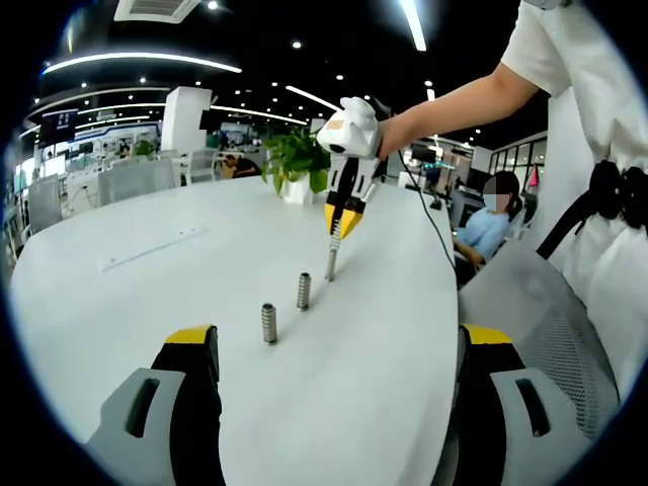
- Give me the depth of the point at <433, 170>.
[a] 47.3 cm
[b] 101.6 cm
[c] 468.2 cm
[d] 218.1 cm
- c
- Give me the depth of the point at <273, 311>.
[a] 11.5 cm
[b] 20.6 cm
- b
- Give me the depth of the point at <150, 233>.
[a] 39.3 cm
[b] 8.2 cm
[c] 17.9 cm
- a
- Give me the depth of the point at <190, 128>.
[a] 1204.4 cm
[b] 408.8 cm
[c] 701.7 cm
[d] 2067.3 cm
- b
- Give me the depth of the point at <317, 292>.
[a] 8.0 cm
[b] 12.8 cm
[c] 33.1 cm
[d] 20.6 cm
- c
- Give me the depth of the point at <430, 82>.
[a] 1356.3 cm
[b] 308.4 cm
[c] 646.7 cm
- b
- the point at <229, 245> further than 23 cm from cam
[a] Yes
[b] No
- a
